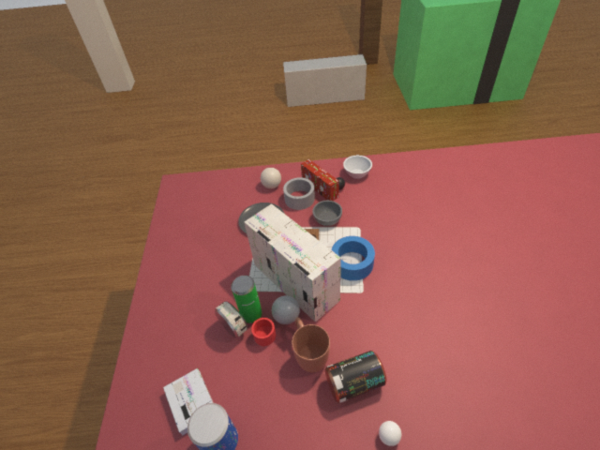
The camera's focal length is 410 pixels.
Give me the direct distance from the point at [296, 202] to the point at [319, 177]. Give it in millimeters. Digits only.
102
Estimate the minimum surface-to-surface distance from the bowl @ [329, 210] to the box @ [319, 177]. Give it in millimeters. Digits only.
26
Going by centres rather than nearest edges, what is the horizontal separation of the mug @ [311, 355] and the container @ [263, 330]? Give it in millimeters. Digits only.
126
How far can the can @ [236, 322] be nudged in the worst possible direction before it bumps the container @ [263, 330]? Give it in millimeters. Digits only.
11
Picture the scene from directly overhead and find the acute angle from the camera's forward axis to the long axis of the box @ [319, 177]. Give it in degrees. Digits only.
34
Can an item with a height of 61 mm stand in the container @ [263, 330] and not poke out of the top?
no
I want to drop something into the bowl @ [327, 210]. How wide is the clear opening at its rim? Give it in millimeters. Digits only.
78
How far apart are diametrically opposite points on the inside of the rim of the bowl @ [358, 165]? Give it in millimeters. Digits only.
82
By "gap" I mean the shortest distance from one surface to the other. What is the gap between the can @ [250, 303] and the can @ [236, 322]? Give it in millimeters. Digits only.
9
